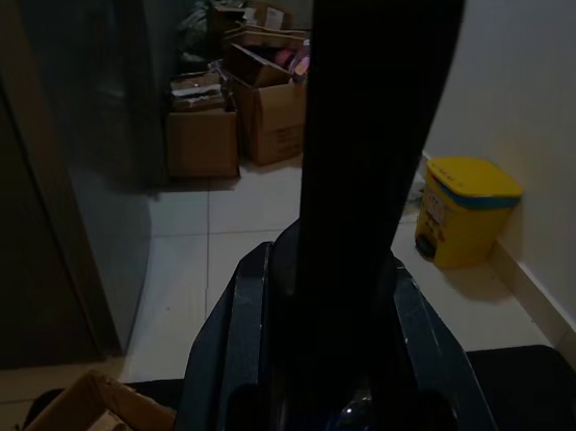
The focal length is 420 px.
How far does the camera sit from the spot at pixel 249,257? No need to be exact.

Roughly 9 cm from the viewpoint.

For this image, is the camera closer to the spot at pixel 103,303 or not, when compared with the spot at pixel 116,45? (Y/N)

Y

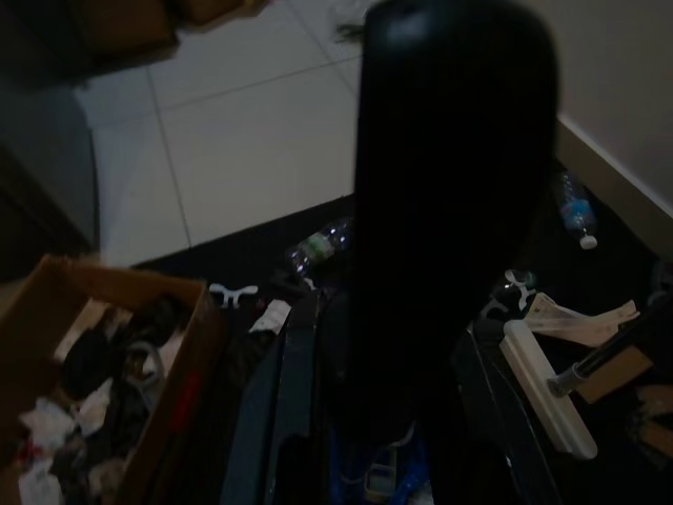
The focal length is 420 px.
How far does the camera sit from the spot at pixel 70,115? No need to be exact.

Roughly 86 cm from the viewpoint.

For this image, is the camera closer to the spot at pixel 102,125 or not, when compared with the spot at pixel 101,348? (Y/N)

N

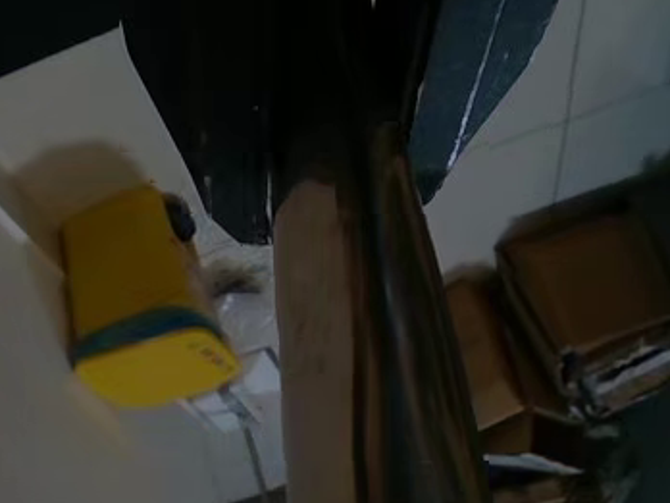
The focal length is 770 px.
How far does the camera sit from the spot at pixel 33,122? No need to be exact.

Roughly 88 cm from the viewpoint.

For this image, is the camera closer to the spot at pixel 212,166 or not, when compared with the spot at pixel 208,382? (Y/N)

Y

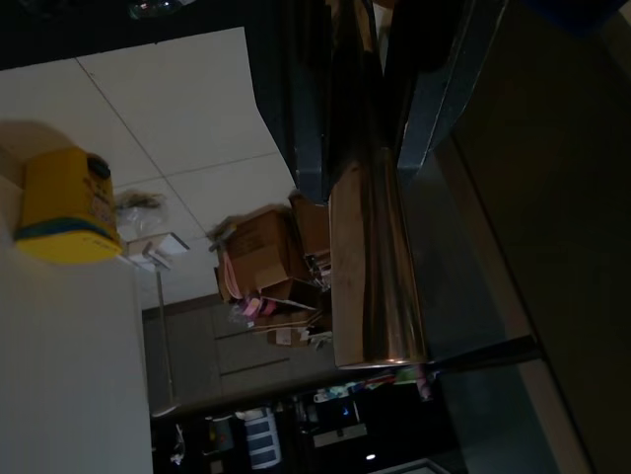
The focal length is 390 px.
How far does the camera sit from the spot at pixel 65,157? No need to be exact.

Roughly 96 cm from the viewpoint.

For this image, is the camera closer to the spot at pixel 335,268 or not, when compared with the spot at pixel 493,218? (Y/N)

Y

